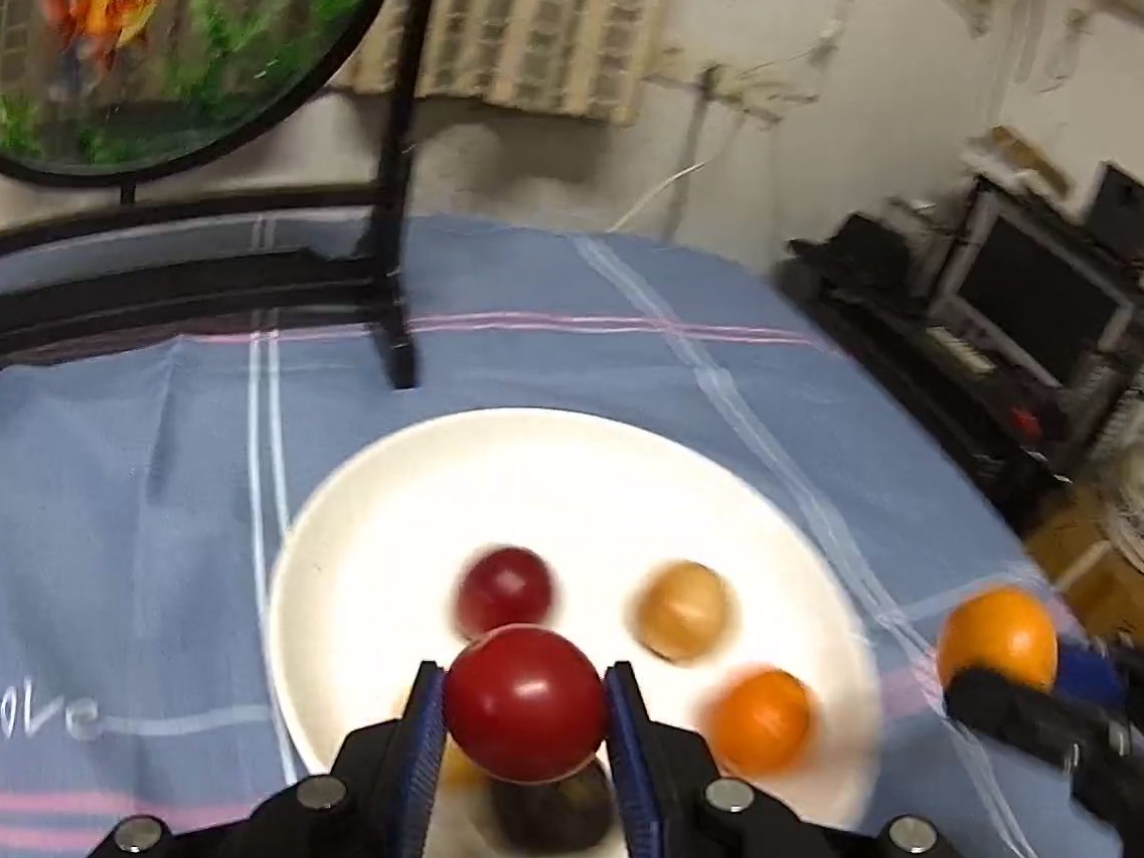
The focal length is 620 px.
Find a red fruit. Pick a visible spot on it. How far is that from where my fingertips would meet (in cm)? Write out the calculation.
Where the fingertips would meet: pixel (521, 680), depth ≈ 13.1 cm
Red fruit: pixel (524, 705), depth ≈ 10.5 cm
Forward = object depth − fingertip depth = 10.5 − 13.1 = -2.6 cm
Right of the fingertips ≈ 0.1 cm
Down from the fingertips ≈ -0.2 cm
Distance = √(forward² + right² + down²) = √((-2.6)² + 0.1² + (-0.2)²) = 2.6 cm
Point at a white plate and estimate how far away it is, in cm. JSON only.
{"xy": [609, 501], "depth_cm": 31.5}
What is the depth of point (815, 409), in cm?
44.0
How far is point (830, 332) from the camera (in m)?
1.134
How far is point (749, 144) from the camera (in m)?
1.032
